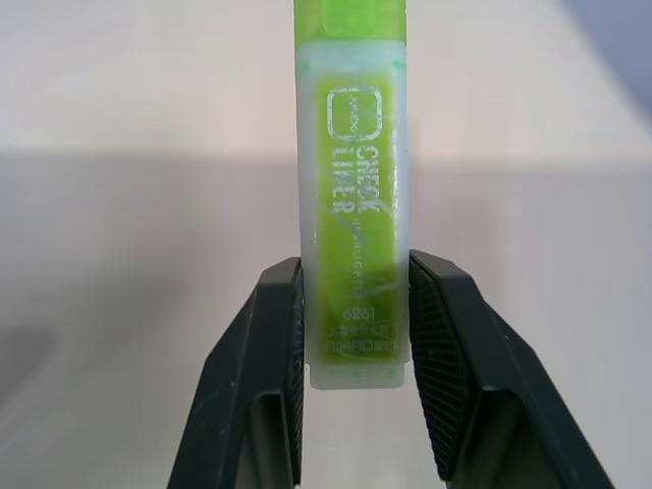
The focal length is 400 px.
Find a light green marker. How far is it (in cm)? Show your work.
Position in the image: (352, 224)
Edges: (300, 195), (408, 193)
Span in the image = √((408 − 300)² + (195 − 193)²) = 108 px
Real span ≈ 2.3 cm
Distance from the camera = focal length × real span / span in the image = 400 × 2.3 / 108 = 8.5 cm
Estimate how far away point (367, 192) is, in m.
0.083
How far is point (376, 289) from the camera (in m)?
0.085
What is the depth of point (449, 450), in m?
0.066
